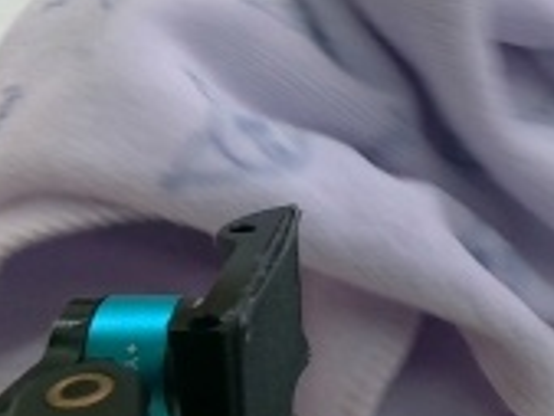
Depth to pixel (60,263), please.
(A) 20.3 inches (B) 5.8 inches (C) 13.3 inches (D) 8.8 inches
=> (B) 5.8 inches
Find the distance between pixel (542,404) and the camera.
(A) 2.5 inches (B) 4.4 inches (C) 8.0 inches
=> (B) 4.4 inches
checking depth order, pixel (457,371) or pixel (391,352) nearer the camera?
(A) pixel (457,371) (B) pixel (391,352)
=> (B) pixel (391,352)
